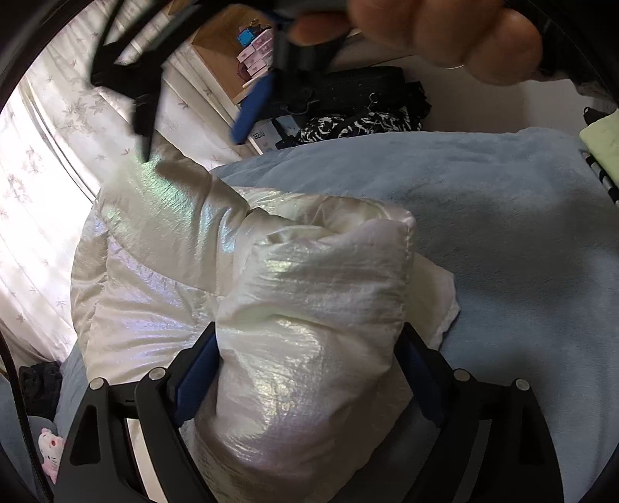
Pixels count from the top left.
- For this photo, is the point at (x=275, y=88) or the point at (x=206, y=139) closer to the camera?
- the point at (x=275, y=88)
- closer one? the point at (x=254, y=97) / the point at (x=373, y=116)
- the point at (x=254, y=97)
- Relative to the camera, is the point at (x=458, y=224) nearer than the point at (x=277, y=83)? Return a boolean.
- false
